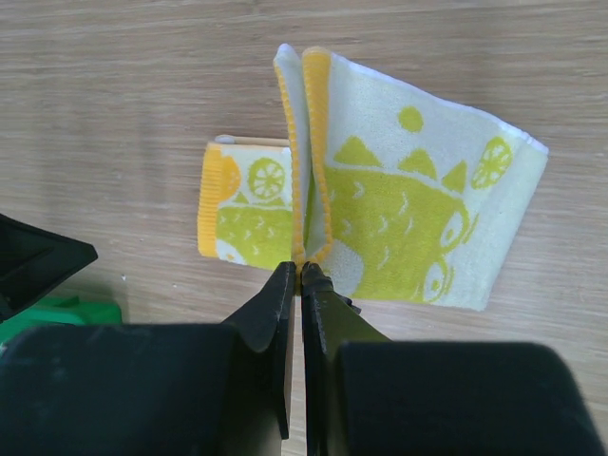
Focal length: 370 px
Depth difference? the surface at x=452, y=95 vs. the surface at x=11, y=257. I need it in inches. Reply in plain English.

Seen from the camera, the surface at x=452, y=95 lies further off than the surface at x=11, y=257 by about 2.3 in.

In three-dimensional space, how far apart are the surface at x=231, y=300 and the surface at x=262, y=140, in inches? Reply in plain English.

The distance of the surface at x=231, y=300 from the surface at x=262, y=140 is about 6.4 in.

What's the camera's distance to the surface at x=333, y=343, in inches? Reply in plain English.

Relative to the camera, the surface at x=333, y=343 sits at a depth of 2.8 in.

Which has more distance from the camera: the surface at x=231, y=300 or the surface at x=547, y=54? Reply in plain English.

Of the pair the surface at x=547, y=54 and the surface at x=231, y=300, the one farther out is the surface at x=231, y=300.

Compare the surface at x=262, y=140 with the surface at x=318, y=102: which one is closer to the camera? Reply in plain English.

When the surface at x=262, y=140 and the surface at x=318, y=102 are compared by distance to the camera, the closer is the surface at x=318, y=102.

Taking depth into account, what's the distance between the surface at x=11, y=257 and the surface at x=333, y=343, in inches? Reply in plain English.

The surface at x=11, y=257 and the surface at x=333, y=343 are 9.9 in apart.

